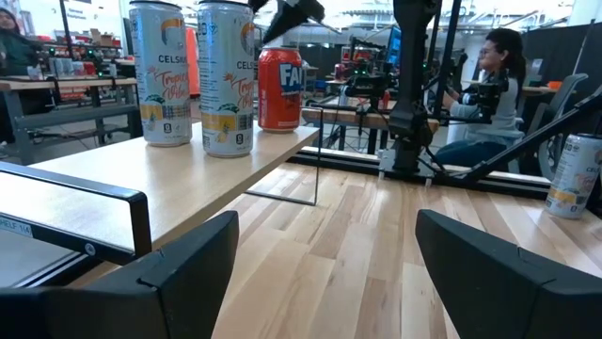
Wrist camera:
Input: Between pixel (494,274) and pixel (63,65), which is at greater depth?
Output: pixel (63,65)
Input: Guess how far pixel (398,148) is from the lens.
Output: 71.5 cm
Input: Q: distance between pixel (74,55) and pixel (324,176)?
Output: 385.2 cm
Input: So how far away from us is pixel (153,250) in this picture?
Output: 17.9 cm
